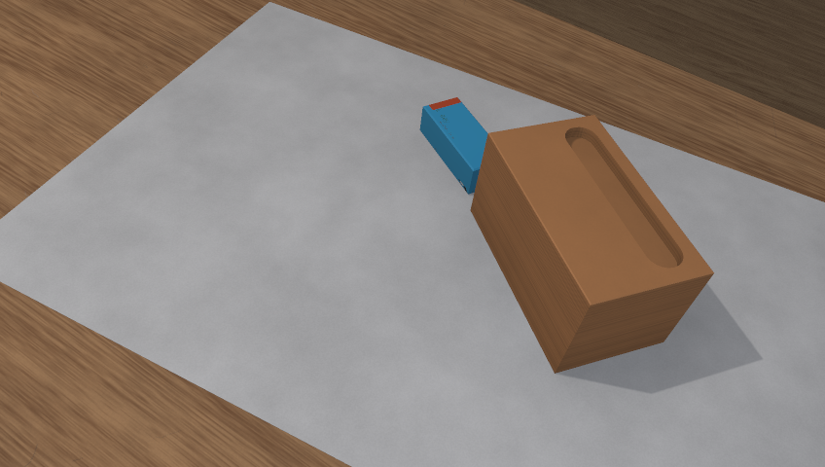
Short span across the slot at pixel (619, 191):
1.8 cm
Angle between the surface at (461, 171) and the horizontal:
90°
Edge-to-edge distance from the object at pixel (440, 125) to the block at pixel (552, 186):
1.1 cm
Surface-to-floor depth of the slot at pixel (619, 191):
0.7 cm
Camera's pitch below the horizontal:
50°
